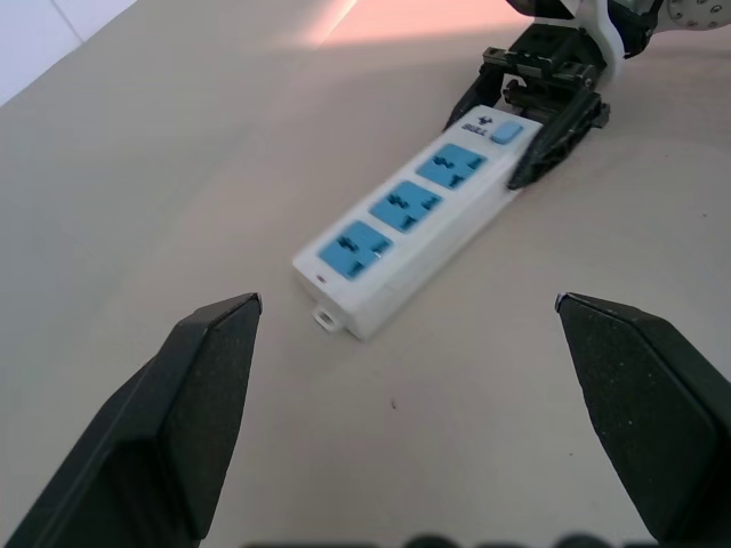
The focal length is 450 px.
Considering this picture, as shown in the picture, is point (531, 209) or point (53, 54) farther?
point (53, 54)

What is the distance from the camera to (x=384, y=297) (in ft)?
0.755

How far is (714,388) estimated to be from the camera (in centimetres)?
6.2

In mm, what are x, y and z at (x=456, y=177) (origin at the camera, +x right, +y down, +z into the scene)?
(52, -56, 257)

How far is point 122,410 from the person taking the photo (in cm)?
6.1

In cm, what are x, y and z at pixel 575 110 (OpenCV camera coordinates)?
(12.0, -9.5, 25.5)

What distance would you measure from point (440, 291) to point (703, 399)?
18.4cm

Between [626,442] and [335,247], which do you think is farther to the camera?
[335,247]

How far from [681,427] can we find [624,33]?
0.297 meters

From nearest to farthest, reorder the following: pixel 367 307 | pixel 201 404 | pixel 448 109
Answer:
1. pixel 201 404
2. pixel 367 307
3. pixel 448 109

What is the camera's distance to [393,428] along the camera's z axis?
204 mm

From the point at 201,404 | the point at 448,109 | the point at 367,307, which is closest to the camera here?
the point at 201,404

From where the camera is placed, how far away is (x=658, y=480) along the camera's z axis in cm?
6.9

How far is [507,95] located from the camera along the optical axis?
0.981 ft

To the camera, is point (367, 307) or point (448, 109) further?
point (448, 109)

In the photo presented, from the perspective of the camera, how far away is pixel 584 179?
26.5 centimetres

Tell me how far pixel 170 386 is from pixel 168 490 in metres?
0.014

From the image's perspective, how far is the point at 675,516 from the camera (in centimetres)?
6.5

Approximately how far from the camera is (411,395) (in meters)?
0.213

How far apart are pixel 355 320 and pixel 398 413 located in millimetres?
49

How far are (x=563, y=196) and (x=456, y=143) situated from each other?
0.071 m

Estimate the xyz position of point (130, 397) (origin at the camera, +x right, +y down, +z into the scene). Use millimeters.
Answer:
(-33, 17, 62)

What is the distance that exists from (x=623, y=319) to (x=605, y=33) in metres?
0.256
